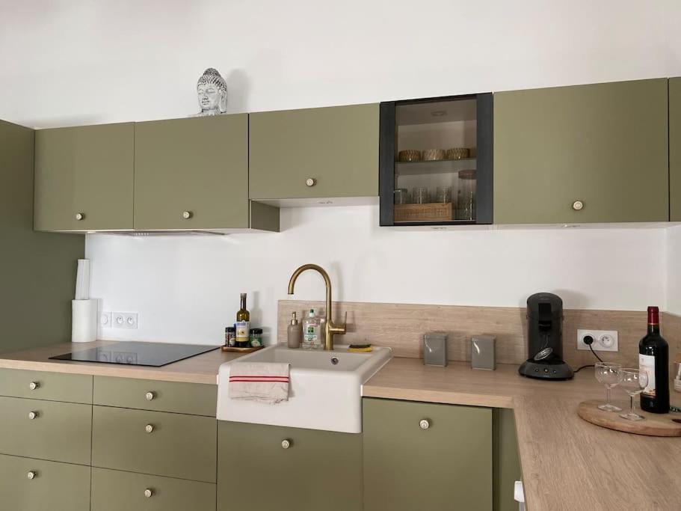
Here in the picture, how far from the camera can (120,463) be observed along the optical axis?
82.0 inches

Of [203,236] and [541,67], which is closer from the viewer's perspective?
[541,67]

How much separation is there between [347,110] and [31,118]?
2.08 m

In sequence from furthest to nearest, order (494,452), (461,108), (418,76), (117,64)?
(117,64) > (418,76) > (461,108) > (494,452)

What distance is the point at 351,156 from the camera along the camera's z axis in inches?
82.7

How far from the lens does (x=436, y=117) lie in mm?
2053

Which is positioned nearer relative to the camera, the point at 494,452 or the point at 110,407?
the point at 494,452

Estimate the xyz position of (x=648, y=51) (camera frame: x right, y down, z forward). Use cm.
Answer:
(131, -86, 212)

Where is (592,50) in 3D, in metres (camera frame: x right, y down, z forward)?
(1.10, -0.89, 2.18)

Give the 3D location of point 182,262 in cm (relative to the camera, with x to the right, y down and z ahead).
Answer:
(-86, 4, 270)

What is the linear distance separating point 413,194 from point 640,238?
0.98 meters

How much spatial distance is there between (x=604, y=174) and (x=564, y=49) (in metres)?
0.72

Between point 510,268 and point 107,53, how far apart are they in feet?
8.23

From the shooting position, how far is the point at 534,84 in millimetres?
2246

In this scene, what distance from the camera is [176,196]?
7.61ft

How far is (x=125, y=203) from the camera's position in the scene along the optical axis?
2.39 metres

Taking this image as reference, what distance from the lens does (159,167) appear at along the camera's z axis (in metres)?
2.35

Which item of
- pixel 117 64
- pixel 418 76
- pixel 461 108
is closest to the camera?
pixel 461 108

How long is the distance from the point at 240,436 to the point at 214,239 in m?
1.11

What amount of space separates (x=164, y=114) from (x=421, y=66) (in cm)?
142

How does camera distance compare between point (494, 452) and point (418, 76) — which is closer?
point (494, 452)

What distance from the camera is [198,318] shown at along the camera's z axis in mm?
2672

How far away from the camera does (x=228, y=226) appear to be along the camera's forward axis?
7.39ft
